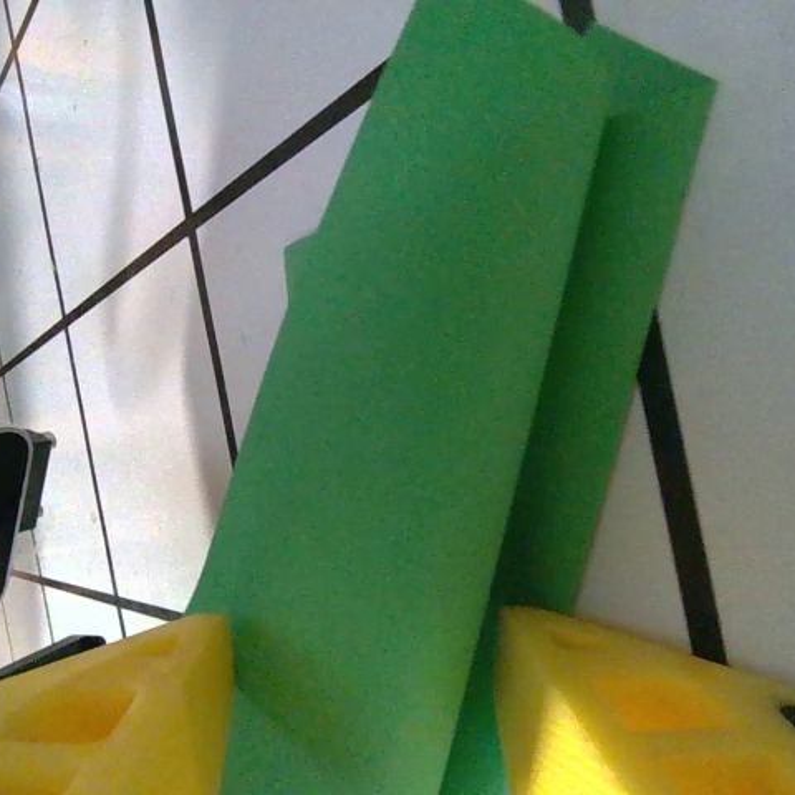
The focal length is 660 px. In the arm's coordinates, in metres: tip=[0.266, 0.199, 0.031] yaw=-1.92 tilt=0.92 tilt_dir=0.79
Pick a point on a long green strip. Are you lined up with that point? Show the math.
Long green strip: pixel (444, 381)
Going straight down, the gripper lands at: (358, 646)
Error right in the picture ≈ 0.016 m
Error up in the picture ≈ 0.039 m
Picture right, in the arm's axes = (cos(yaw), sin(yaw)) = (cos(-1.92), sin(-1.92)) = (-0.342, -0.940)
Picture up, in the arm's axes = (-sin(yaw), cos(yaw)) = (0.940, -0.342)
Move = error right × picture right + error up × picture up = 0.016 × (-0.342, -0.940) + 0.039 × (0.940, -0.342) = (0.031, -0.028) m
Target = tip + move = (0.266, 0.199) + (0.031, -0.028) = (0.297, 0.171) m
Length of the move = √(0.031² + (-0.028)²) = 0.042 m
Lined up (within 0.02 m)? 0.042 ≥ 0.02, so no
